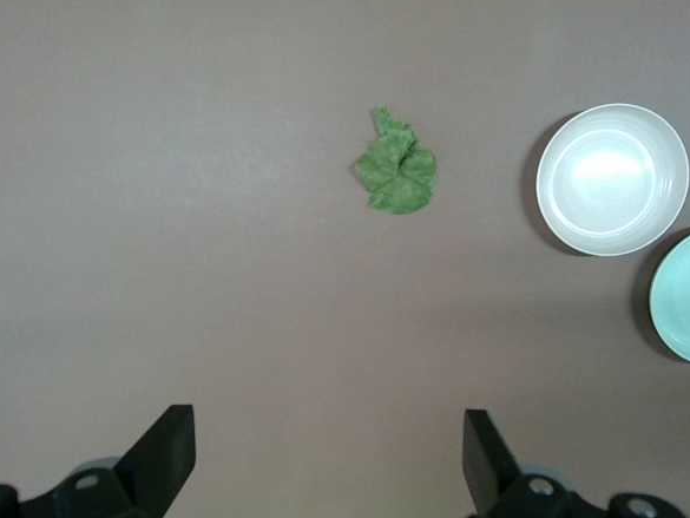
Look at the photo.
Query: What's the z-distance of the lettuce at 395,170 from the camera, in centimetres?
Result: Looks like 61.4 cm.
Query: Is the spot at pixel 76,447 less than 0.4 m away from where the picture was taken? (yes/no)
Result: no
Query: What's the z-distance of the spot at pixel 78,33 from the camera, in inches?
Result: Around 24.4 in.
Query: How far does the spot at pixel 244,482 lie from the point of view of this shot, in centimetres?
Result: Maybe 69.8 cm.
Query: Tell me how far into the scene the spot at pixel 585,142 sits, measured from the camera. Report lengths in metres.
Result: The depth is 0.600 m.
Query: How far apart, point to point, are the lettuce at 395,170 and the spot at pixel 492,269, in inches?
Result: ~7.6 in
